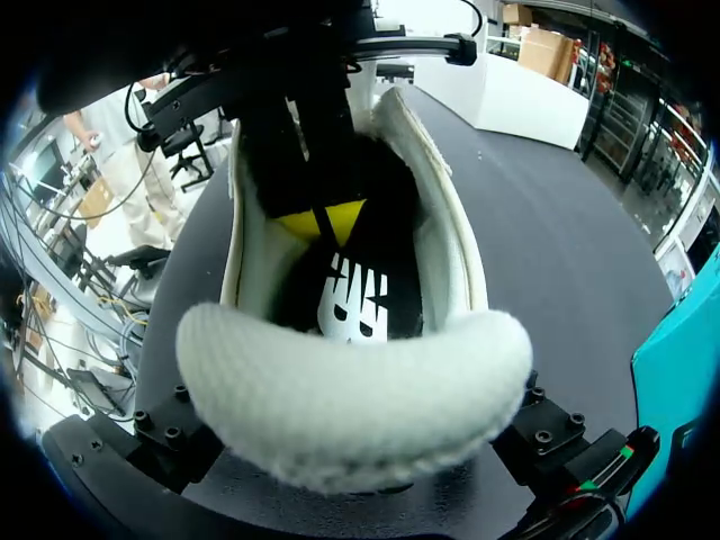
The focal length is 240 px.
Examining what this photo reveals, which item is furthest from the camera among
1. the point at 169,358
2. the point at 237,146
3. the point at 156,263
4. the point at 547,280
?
the point at 156,263

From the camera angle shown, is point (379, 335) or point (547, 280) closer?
point (379, 335)

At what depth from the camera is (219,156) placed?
150.0 cm

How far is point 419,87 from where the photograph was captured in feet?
1.688

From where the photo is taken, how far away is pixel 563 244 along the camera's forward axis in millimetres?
171

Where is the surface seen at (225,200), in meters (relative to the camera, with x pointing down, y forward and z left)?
(-0.067, 0.215, 0.142)

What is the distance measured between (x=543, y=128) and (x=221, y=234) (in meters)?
0.557

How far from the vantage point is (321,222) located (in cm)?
11.7

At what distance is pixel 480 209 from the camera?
0.641ft

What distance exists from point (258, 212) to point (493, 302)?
15.0 centimetres

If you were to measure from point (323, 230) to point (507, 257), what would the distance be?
0.467 feet

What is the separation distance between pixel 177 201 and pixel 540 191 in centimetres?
164.2

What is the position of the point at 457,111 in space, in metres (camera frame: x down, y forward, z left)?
(-0.299, 0.369, -0.190)

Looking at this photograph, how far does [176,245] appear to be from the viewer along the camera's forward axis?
180 millimetres

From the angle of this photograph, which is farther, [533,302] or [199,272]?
[199,272]

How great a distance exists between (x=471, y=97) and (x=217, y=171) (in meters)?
0.420

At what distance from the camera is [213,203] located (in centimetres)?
21.5

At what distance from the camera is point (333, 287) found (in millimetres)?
111

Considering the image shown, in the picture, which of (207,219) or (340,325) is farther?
(207,219)

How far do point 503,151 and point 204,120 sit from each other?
8.168 ft

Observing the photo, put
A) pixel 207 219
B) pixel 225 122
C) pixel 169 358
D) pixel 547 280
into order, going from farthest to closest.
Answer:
1. pixel 225 122
2. pixel 207 219
3. pixel 547 280
4. pixel 169 358

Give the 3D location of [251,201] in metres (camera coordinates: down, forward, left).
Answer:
(-0.028, 0.096, 0.049)

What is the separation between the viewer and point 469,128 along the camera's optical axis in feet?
1.067
